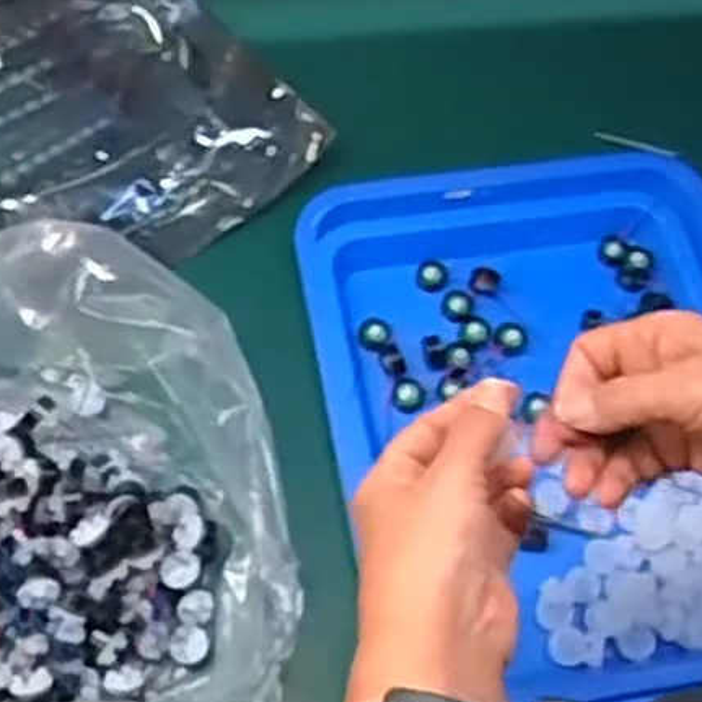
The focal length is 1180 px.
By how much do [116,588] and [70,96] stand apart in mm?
385

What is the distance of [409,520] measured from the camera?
0.472 m

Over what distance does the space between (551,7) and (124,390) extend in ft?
1.590

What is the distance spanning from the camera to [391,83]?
988 millimetres

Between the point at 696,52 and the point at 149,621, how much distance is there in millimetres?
667

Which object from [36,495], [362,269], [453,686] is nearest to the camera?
[453,686]

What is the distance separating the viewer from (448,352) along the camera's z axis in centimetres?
79.1

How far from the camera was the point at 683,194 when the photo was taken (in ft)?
2.724

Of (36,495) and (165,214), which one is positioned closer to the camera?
(36,495)

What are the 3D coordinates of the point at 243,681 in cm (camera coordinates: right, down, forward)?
(-6.0, 18.2, 66.8)

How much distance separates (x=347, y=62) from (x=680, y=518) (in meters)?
0.463

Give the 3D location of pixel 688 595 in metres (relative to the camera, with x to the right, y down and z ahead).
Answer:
(0.200, 0.144, 0.717)

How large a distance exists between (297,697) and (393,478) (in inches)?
9.54

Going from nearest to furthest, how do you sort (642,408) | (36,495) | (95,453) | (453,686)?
(453,686)
(642,408)
(36,495)
(95,453)

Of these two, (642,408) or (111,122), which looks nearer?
(642,408)

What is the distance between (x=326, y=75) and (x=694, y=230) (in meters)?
0.333

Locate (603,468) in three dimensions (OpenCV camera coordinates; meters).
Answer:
(0.110, 0.051, 0.522)

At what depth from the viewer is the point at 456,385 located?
0.781 metres

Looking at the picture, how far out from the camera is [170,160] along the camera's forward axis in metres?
0.849

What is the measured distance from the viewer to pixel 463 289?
0.822m

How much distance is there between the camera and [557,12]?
0.962 metres

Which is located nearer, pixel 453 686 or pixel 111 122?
pixel 453 686

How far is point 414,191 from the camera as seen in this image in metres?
0.835
